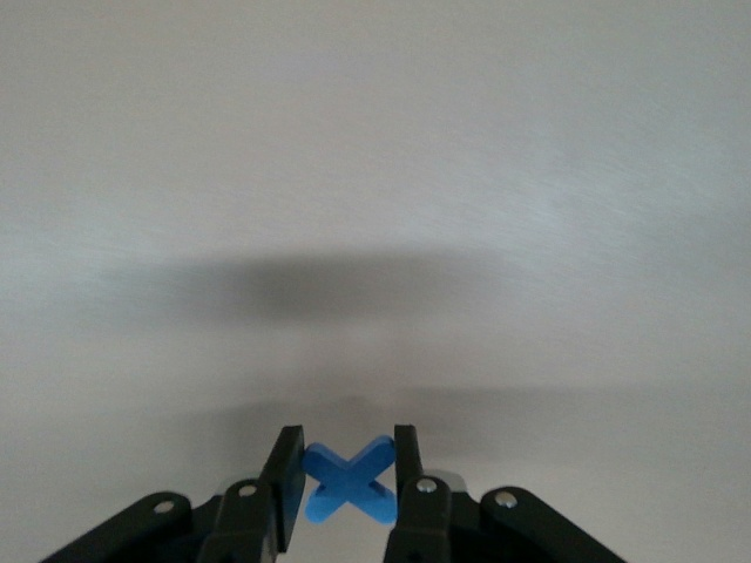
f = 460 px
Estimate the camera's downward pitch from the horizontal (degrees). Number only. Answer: 84
